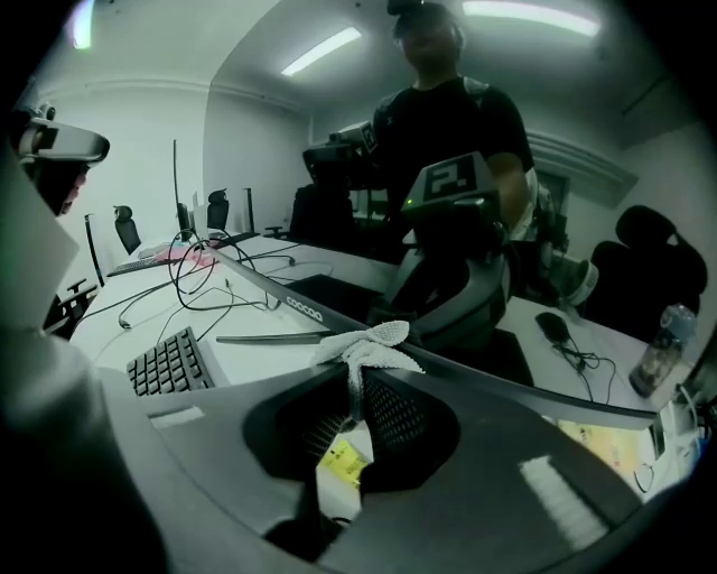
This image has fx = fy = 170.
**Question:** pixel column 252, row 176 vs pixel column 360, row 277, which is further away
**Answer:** pixel column 252, row 176

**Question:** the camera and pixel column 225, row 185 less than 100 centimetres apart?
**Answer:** no

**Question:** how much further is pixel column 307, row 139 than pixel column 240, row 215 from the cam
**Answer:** approx. 41 centimetres

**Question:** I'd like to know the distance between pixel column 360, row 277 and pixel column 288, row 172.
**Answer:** approx. 364 centimetres

